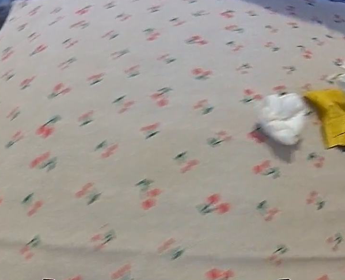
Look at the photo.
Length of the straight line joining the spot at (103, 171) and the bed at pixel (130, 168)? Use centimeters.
Roughly 1.7 cm in a straight line.

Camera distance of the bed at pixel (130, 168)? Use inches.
7.3 in.

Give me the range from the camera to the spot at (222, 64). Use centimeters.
It's 24.5 cm away.

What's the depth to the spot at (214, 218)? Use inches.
It's about 6.7 in away.

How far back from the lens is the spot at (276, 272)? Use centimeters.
Its depth is about 15.3 cm.

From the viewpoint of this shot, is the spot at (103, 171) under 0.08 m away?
no

